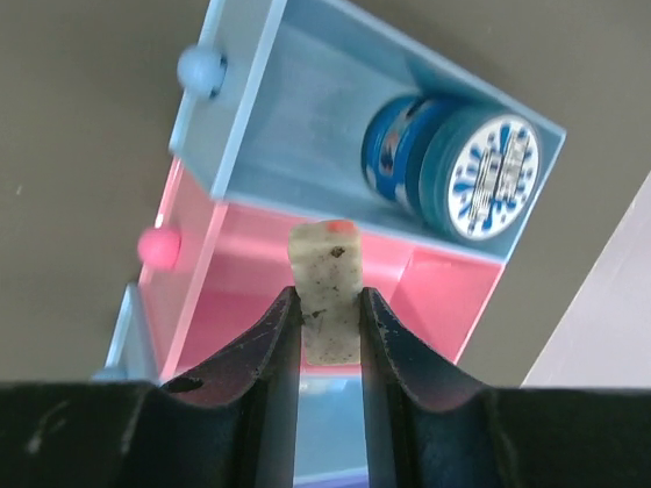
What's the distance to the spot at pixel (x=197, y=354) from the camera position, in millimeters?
The spot at pixel (x=197, y=354) sits 194 mm from the camera.
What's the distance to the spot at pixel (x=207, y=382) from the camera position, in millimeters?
The spot at pixel (x=207, y=382) sits 78 mm from the camera.
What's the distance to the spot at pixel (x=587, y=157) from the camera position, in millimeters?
The spot at pixel (x=587, y=157) sits 356 mm from the camera.
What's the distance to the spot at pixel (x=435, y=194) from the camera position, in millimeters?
The spot at pixel (x=435, y=194) sits 205 mm from the camera.
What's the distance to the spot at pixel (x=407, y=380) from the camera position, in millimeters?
The spot at pixel (x=407, y=380) sits 79 mm from the camera.
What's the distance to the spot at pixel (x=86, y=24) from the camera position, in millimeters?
The spot at pixel (x=86, y=24) sits 178 mm from the camera.
